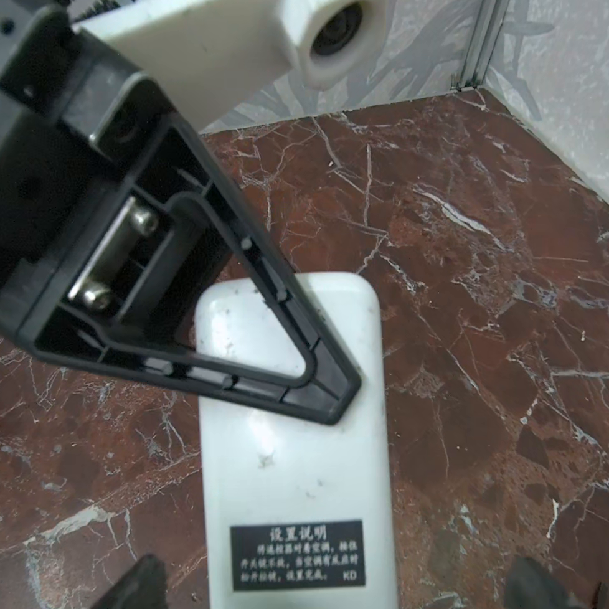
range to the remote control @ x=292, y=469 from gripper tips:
1.1 in
